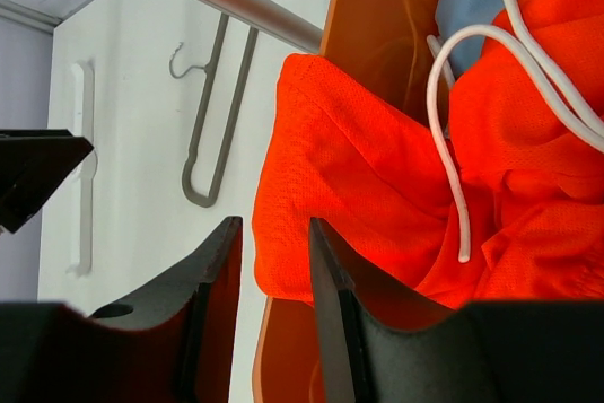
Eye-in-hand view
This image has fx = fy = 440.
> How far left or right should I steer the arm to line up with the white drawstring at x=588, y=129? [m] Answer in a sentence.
The side offset from the fingertips to the white drawstring at x=588, y=129 works out to 0.143 meters right.
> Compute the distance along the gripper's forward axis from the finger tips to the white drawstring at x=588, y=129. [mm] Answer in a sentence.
The gripper's remaining advance to be level with the white drawstring at x=588, y=129 is 60 millimeters.
